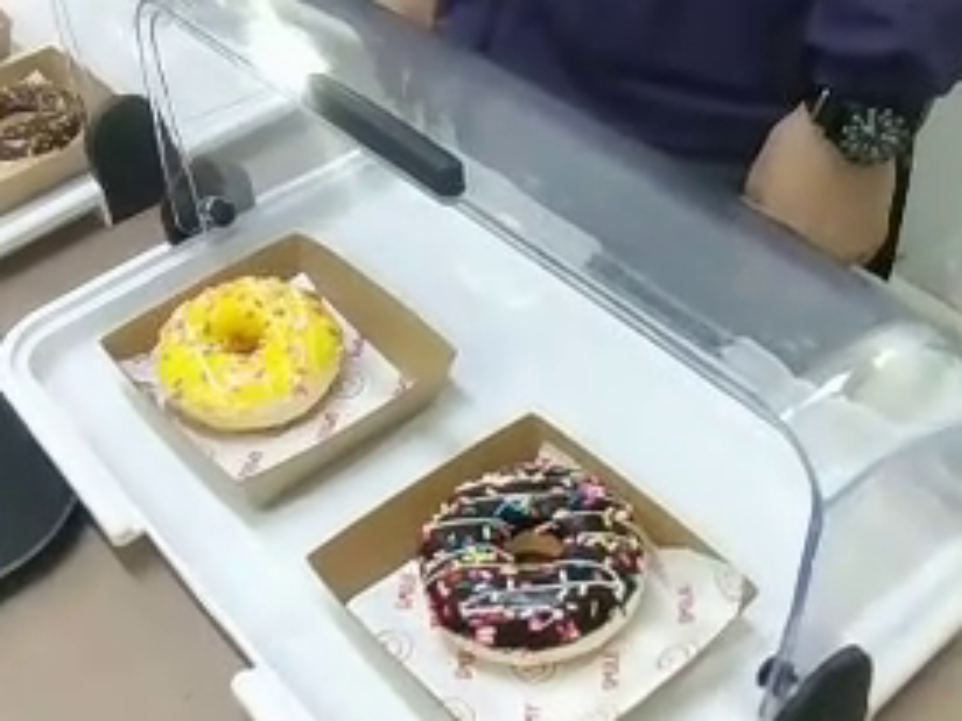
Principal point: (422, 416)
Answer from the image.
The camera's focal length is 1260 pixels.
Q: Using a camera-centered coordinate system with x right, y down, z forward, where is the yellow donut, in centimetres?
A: -8.6, -3.6, 64.4
